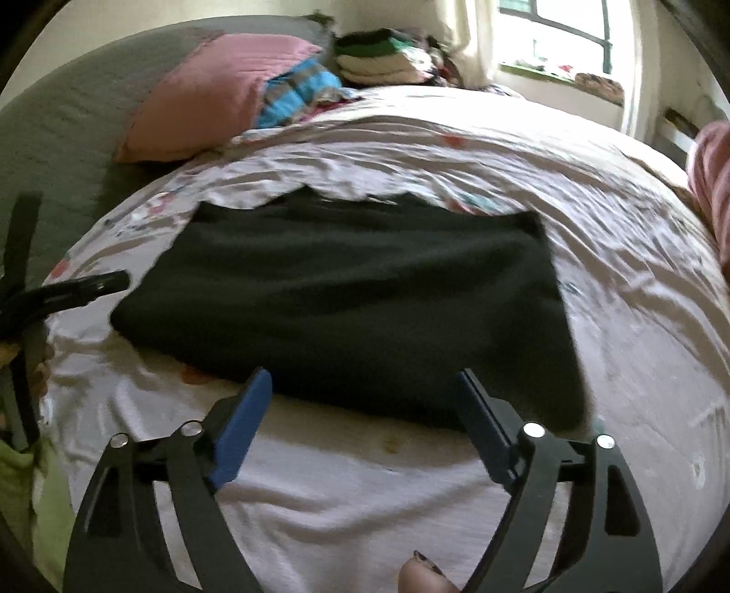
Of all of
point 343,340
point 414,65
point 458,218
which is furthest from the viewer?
point 414,65

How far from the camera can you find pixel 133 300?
225 mm

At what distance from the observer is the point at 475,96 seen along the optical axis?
37.68 inches

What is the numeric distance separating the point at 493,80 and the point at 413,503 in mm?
2590

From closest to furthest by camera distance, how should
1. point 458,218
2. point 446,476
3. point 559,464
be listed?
point 559,464
point 446,476
point 458,218

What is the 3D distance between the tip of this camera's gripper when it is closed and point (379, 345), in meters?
0.043

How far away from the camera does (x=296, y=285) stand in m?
0.216

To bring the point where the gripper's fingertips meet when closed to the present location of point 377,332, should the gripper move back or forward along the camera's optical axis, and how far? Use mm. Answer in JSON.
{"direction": "forward", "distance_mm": 48}

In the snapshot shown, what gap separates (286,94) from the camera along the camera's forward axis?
1.923 ft

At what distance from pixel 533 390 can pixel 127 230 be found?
0.666 metres

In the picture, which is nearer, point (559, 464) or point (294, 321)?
point (559, 464)

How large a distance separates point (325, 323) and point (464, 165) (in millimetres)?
343

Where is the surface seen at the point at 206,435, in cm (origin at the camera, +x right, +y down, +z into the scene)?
(-4.6, 4.0, 6.6)

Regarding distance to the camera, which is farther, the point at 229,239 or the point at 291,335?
the point at 229,239

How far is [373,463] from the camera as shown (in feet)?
0.451

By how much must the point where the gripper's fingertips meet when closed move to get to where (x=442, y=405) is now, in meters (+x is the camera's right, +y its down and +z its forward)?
(0.044, 0.023, 0.017)

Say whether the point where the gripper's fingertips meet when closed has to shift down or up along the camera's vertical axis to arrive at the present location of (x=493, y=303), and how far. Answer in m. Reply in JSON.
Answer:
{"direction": "up", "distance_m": 0.034}

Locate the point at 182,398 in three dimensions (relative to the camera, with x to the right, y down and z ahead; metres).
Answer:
(-0.135, 0.074, 0.169)

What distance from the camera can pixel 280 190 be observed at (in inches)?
14.87

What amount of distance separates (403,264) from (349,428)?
0.428ft

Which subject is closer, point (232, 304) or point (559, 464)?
point (559, 464)

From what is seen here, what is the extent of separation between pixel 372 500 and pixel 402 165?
0.438 meters

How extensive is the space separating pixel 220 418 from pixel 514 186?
1.327 ft

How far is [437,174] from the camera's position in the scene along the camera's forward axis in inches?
14.84

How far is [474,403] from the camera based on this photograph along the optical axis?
88mm

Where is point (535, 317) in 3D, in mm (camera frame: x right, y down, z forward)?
(125, 13, 175)

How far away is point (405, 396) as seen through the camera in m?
0.151
